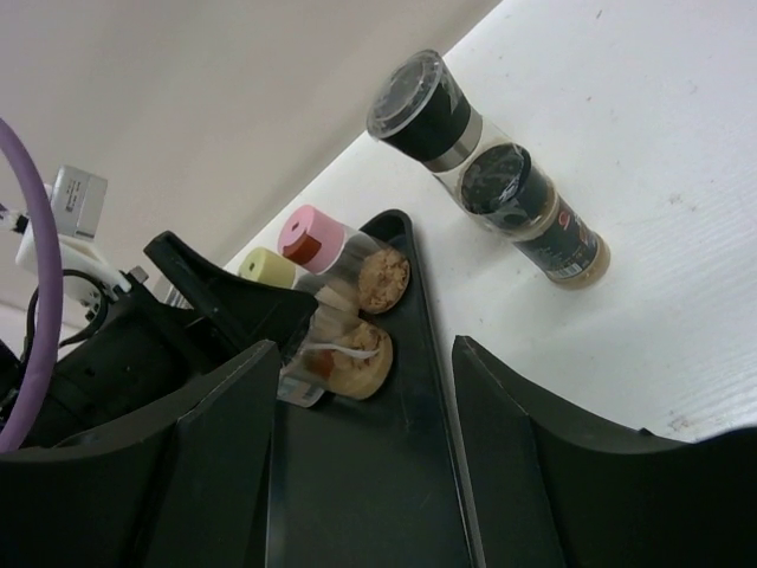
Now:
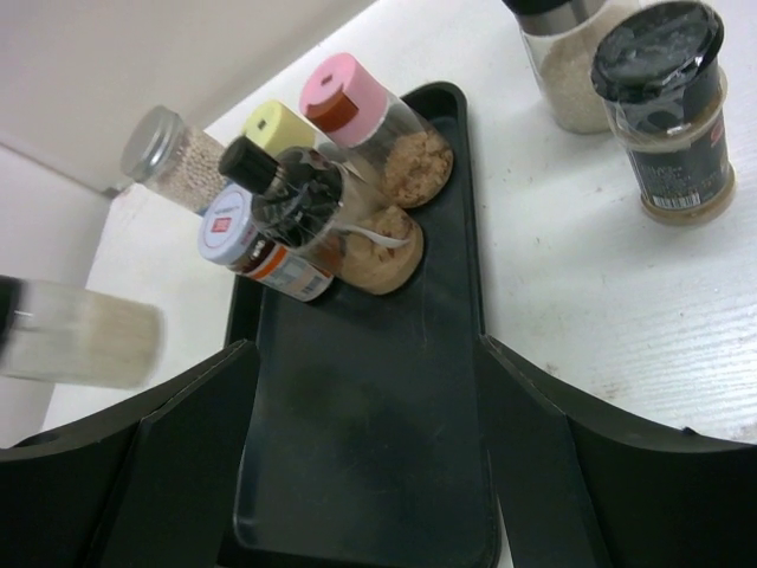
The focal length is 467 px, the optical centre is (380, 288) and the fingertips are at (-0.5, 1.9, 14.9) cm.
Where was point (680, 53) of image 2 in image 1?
[506, 177]
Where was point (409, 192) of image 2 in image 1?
[379, 299]
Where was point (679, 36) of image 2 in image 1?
[504, 166]
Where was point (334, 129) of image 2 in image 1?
[305, 262]
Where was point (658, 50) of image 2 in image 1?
[494, 177]
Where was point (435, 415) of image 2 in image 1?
[421, 488]
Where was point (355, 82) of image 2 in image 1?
[316, 224]
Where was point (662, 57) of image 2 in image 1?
[497, 181]
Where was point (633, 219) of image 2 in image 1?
[545, 290]
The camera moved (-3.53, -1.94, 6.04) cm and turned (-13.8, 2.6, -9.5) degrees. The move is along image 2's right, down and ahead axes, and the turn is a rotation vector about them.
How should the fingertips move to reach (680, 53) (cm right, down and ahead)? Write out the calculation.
In image 1: (506, 177)
Lens distortion: small
Without the rotation = (506, 177) rotated by (13.8, -2.6, 9.5) degrees = (521, 75)
Shift in x = 521 − 680 = -159 px
Pixels from centre = 521 − 380 = 141 px
Depth = (focal length × move right − pixels from centre × move ahead) / shift = (467 × (-3.53) − 141 × 6.04) / (-159) = (-1648.51 − 851.64) / (-159) = -2500.15 / (-159) = 15.7 cm
Right of the camera ≈ 10.2 cm
Down from the camera ≈ -8.0 cm
Offset = (right, down, depth) − fingertips = (10.2, -8.0, 15.7) − (-0.5, 1.9, 14.9) = (10.7, -9.9, 0.8) cm
Would the fingertips close on that exact spot? no
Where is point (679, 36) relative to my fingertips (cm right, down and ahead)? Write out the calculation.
In image 1: (504, 166)
Lens distortion: small
Without the rotation = (504, 166) rotated by (13.8, -2.6, 9.5) degrees = (522, 61)
Shift in x = 522 − 679 = -157 px
Pixels from centre = 522 − 380 = 142 px
Depth = (focal length × move right − pixels from centre × move ahead) / shift = (467 × (-3.53) − 142 × 6.04) / (-157) = (-1648.51 − 857.68) / (-157) = -2506.19 / (-157) = 16.0 cm
Right of the camera ≈ 10.4 cm
Down from the camera ≈ -8.8 cm
Offset = (right, down, depth) − fingertips = (10.4, -8.8, 16.0) − (-0.5, 1.9, 14.9) = (10.9, -10.7, 1.1) cm
Would the fingertips close on that exact spot? no
